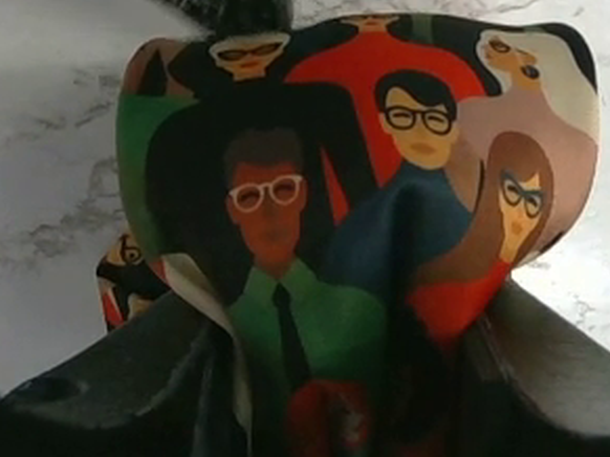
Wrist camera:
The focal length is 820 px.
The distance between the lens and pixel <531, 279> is 17.1 centimetres.
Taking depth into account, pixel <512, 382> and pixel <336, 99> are 4.3 centimetres apart.
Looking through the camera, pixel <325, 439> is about 10.9 centimetres away.
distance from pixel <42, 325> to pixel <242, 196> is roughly 8.2 centimetres
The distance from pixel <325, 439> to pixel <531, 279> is 7.8 centimetres.
